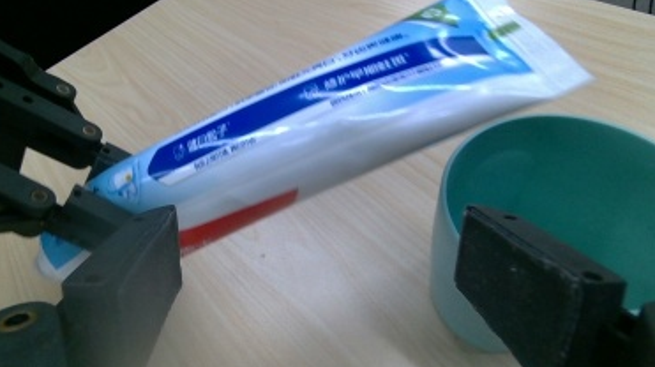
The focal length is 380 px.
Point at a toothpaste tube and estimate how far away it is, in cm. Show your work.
Location: (461, 64)
Endpoints: (123, 206), (538, 31)
Apparent size = √((538 - 123)² + (206 - 31)²) = 450 px
Real size ≈ 15.0 cm
Distance from the camera = focal length · real size / apparent size = 380 · 15.0 / 450 = 12.7 cm
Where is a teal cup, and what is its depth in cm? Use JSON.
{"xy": [564, 170], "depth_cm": 17.6}
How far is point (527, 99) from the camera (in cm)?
11.7
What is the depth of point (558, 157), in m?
0.174
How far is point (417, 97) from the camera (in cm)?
12.1
